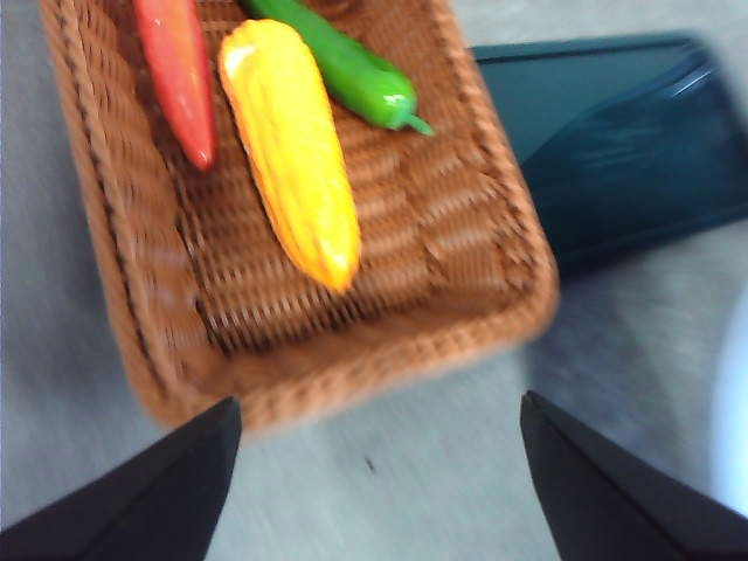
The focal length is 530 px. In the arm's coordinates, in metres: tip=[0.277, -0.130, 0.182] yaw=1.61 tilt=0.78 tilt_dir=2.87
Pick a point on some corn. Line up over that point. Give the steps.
Corn: at (271, 81)
Spot straight below the gripper: (293, 452)
Gap right in the picture ≈ -0.031 m
Gap up in the picture ≈ 0.165 m
Picture right, in the arm's axes = (cos(yaw), sin(yaw)) = (cos(1.61), sin(1.61)) = (-0.039, 0.999)
Picture up, in the arm's axes = (-sin(yaw), cos(yaw)) = (-0.999, -0.039)
Move = gap right × picture right + gap up × picture up = -0.031 × (-0.039, 0.999) + 0.165 × (-0.999, -0.039) = (-0.164, -0.037) m
Goal = tip + move = (0.277, -0.130) + (-0.164, -0.037) = (0.113, -0.167) m
Length of the move = √((-0.164)² + (-0.037)²) = 0.168 m
Lined up before the move (within 0.02 m)? 0.168 ≥ 0.02, so no
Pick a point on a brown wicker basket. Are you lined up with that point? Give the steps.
Brown wicker basket: at (214, 314)
Spot straight below the gripper: (293, 452)
Gap right in the picture ≈ -0.046 m
Gap up in the picture ≈ 0.063 m
Picture right, in the arm's axes = (cos(yaw), sin(yaw)) = (cos(1.61), sin(1.61)) = (-0.039, 0.999)
Picture up, in the arm's axes = (-sin(yaw), cos(yaw)) = (-0.999, -0.039)
Move = gap right × picture right + gap up × picture up = -0.046 × (-0.039, 0.999) + 0.063 × (-0.999, -0.039) = (-0.061, -0.048) m
Goal = tip + move = (0.277, -0.130) + (-0.061, -0.048) = (0.216, -0.178) m
Length of the move = √((-0.061)² + (-0.048)²) = 0.078 m
Lined up (within 0.02 m)? 0.078 ≥ 0.02, so no
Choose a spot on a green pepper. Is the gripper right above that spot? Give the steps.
Green pepper: at (362, 81)
Spot straight below the gripper: (293, 452)
Gap right in the picture ≈ 0.018 m
Gap up in the picture ≈ 0.189 m
Picture right, in the arm's axes = (cos(yaw), sin(yaw)) = (cos(1.61), sin(1.61)) = (-0.039, 0.999)
Picture up, in the arm's axes = (-sin(yaw), cos(yaw)) = (-0.999, -0.039)
Move = gap right × picture right + gap up × picture up = 0.018 × (-0.039, 0.999) + 0.189 × (-0.999, -0.039) = (-0.190, 0.011) m
Goal = tip + move = (0.277, -0.130) + (-0.190, 0.011) = (0.087, -0.119) m
Length of the move = √((-0.190)² + 0.011²) = 0.190 m
Lined up (within 0.02 m)? 0.190 ≥ 0.02, so no
